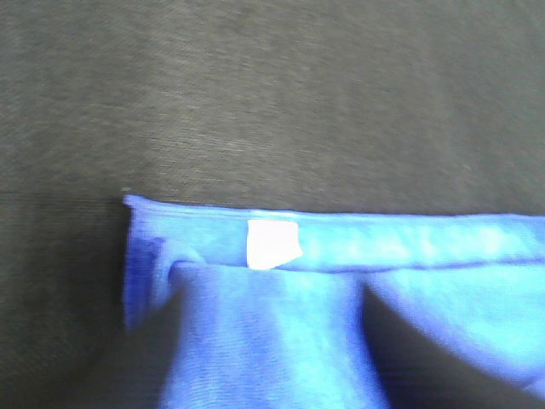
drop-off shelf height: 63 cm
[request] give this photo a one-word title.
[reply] fabric
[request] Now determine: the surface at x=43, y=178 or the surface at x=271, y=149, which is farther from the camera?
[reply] I'd go with the surface at x=271, y=149.
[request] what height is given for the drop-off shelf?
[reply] 63 cm
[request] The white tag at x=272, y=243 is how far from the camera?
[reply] Around 0.203 m.
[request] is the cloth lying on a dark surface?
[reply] yes, it's lying on a dark surface.
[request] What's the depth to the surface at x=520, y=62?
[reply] It's about 0.398 m away.
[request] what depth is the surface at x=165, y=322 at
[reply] 0.100 m.
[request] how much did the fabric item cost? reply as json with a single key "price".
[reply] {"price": "can't tell from the photo"}
